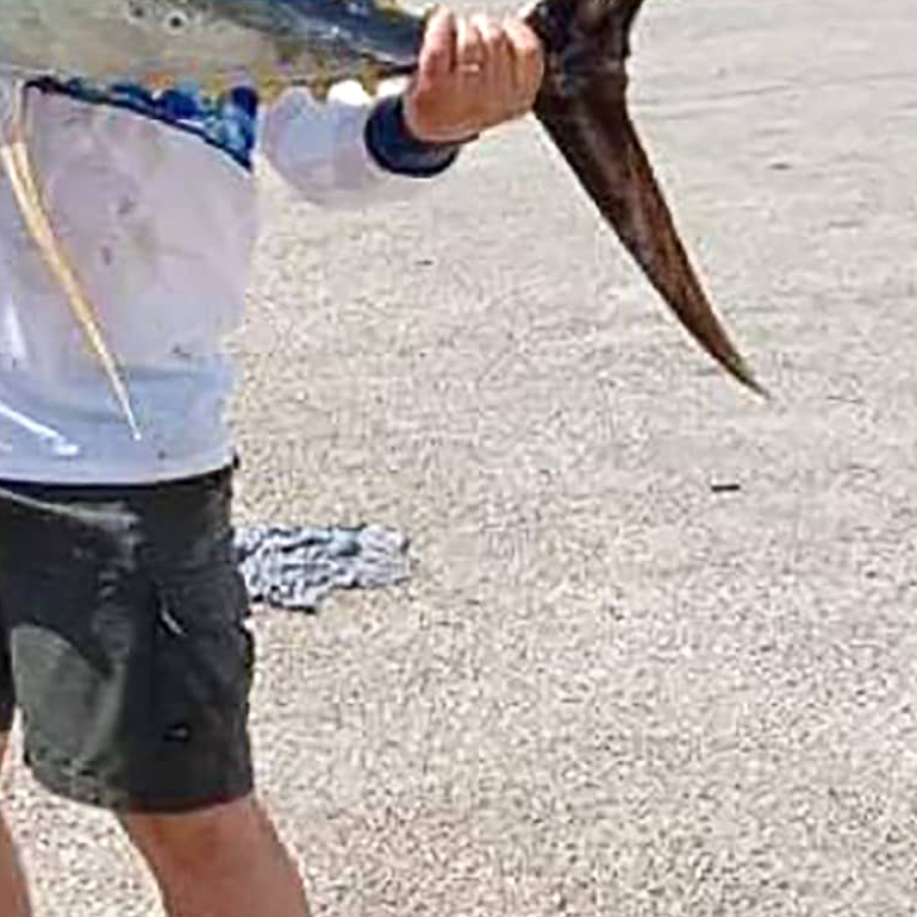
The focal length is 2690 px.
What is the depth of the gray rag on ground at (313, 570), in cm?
571.9
